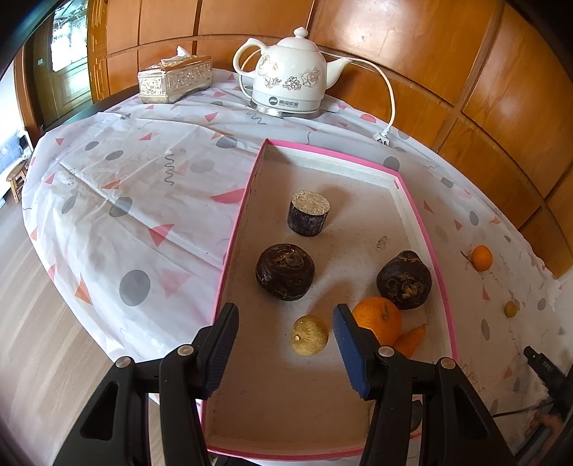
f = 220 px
the tan round fruit width estimate: 2.3cm.
point-to-point distance the white kettle at x=290, y=76–the tan round fruit at x=309, y=335: 39.5cm.
the white kettle depth estimate: 29.9cm.
the orange wedge camera distance: 13.9cm.
the silver tissue box at x=175, y=78 distance from the orange wedge at x=410, y=338: 58.6cm.
farther of the tan round fruit and the silver tissue box: The silver tissue box.
